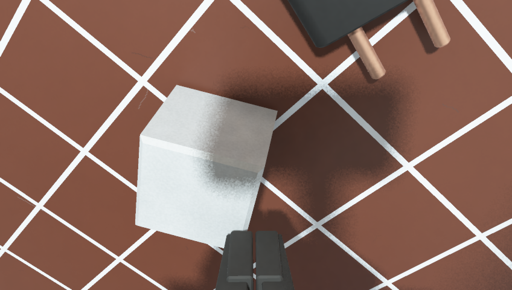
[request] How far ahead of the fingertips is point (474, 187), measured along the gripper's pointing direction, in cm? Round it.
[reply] 2 cm
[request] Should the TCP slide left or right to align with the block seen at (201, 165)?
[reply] left
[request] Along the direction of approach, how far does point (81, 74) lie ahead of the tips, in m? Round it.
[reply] 0.04 m
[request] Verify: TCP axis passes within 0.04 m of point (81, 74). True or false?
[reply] false
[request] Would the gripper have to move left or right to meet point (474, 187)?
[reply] right
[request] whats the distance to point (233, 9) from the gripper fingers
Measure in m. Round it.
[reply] 0.08 m
